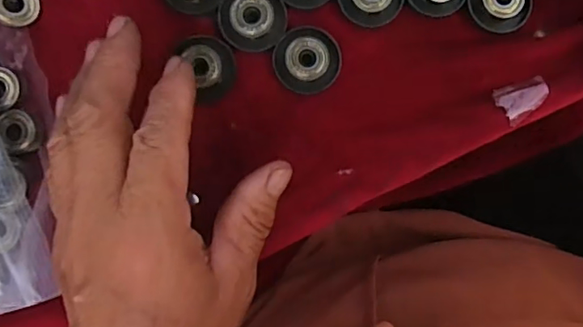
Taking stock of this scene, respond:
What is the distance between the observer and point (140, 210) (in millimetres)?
196

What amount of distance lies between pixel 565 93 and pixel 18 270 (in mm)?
269

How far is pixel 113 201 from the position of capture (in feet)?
0.66

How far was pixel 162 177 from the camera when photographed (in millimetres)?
199

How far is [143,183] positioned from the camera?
7.81 inches

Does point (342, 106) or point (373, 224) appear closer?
point (342, 106)

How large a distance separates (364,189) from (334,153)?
0.078 ft

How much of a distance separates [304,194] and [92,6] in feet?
0.46

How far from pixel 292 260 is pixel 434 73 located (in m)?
0.19

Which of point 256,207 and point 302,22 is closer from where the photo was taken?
point 256,207

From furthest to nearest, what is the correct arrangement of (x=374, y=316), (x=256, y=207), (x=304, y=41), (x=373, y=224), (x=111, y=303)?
(x=373, y=224) > (x=374, y=316) > (x=304, y=41) > (x=256, y=207) > (x=111, y=303)

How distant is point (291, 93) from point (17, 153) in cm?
13.0

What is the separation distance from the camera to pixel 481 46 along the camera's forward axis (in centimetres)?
25.9

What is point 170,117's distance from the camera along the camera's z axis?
0.685ft

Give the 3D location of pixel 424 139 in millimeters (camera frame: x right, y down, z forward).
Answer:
(68, -12, 264)

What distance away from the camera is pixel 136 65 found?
0.738 feet

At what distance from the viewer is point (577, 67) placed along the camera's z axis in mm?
260

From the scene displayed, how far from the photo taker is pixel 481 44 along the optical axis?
259mm

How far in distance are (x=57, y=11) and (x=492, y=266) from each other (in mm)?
283

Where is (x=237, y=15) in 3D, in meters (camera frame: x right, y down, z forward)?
(-0.026, -0.071, 0.255)

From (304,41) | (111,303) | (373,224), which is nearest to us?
(111,303)

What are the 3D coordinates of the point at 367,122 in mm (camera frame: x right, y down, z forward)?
(39, -21, 264)
